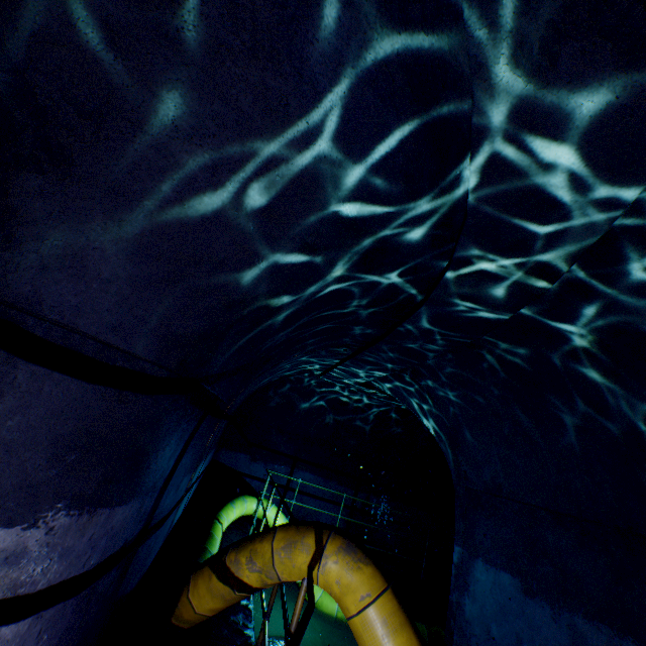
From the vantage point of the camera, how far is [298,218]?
2.09 meters

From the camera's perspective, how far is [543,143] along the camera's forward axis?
1.62 meters

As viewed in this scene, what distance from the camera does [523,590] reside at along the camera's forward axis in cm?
418

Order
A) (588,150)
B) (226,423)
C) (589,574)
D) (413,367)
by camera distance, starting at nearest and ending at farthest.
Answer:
(588,150), (589,574), (413,367), (226,423)

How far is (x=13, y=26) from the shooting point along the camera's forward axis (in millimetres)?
1302

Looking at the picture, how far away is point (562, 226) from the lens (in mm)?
2021

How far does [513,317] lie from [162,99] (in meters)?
3.38

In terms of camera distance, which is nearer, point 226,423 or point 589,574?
point 589,574

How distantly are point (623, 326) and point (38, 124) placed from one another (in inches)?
154

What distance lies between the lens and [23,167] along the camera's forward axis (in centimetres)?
146

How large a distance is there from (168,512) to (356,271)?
10.8ft

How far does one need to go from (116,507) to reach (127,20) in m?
2.62

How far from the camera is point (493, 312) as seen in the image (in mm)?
3154

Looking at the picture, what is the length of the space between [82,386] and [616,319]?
374 cm

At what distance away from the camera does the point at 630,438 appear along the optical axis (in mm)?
3039

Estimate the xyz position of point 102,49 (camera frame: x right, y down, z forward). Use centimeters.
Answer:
(-92, -114, 135)

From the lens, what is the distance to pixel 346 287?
120 inches

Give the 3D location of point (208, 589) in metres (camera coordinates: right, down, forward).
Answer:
(-0.99, 2.31, 2.80)

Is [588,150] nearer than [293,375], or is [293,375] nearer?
[588,150]

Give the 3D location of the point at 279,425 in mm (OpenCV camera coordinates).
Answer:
(-1312, 3060, 9648)

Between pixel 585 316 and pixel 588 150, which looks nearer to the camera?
pixel 588 150

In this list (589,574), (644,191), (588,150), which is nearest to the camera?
(588,150)

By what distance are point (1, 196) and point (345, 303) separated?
266 centimetres
